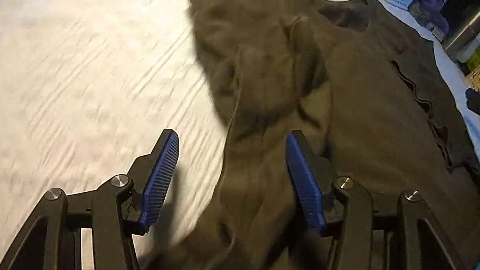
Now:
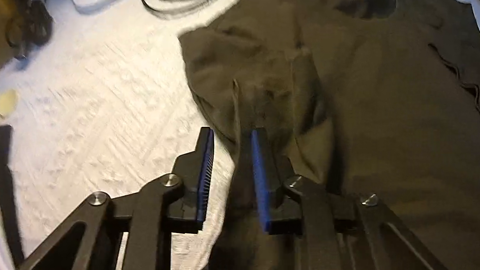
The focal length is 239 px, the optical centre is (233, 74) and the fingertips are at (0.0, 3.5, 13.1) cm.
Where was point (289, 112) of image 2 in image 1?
[291, 73]
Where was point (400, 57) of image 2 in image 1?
[367, 63]
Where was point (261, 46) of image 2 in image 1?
[266, 15]
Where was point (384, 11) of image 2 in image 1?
[358, 26]
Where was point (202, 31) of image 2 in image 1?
out of view
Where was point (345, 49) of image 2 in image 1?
[325, 44]
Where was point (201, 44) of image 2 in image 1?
out of view
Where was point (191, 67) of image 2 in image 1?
[204, 16]
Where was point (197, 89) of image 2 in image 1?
[207, 36]
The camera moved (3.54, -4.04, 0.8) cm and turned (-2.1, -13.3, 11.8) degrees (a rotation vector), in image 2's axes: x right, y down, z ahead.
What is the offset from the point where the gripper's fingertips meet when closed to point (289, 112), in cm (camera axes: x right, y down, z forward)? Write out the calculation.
Same point in image 1: (291, 73)
Lens distortion: small
With the camera's turn undone = (291, 73) rotated by (2.1, 13.3, -11.8) degrees = (352, 45)
Parallax in y = 45 - 112 = -67 px
Pixels from centre = 45 - 74 = -29 px
Depth = (focal length * move down - pixels from centre * move ahead) / parallax = (239 * (-4.04) - (-29) * 0.8) / (-67) = (-965.56 - (-23.2)) / (-67) = -942.36 / (-67) = 14.1 cm
Right of the camera = (x - centre x) * depth / focal length = (289 - 233) * 14.1 / 239 = 3.3 cm
Down from the camera = (y - centre y) * depth / focal length = (112 - 74) * 14.1 / 239 = 2.2 cm
From the fingertips = (right, down, depth) - fingertips = (3.3, 2.2, 14.1) - (0.0, 3.5, 13.1) = (3.3, -1.3, 1.0) cm
Would the fingertips close on that exact spot? maybe
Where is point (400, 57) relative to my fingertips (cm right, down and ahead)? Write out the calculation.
Same point in image 1: (367, 63)
Lens distortion: too large to triangulate
Depth by eye ≈ 19.0 cm
Right of the camera ≈ 16.3 cm
Down from the camera ≈ -1.6 cm
From the fingertips = (right, down, depth) - fingertips = (16.3, -1.6, 19.0) - (0.0, 3.5, 13.1) = (16.3, -5.1, 5.9) cm
Would the fingertips close on that exact spot? no
